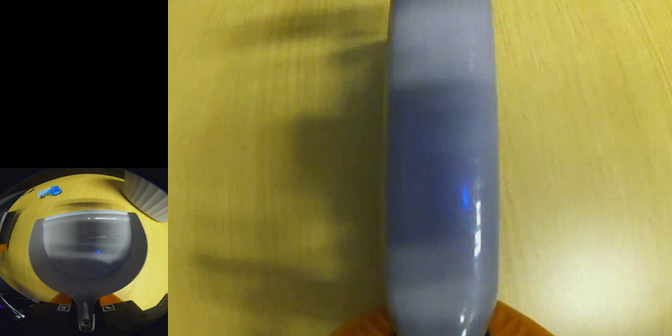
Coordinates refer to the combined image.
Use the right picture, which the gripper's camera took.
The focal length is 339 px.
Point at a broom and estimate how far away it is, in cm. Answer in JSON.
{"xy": [442, 159], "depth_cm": 10.6}
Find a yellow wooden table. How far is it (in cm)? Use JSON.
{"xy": [253, 127], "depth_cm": 16.8}
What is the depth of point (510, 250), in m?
0.158
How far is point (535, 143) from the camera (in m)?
0.172
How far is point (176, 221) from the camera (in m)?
0.149
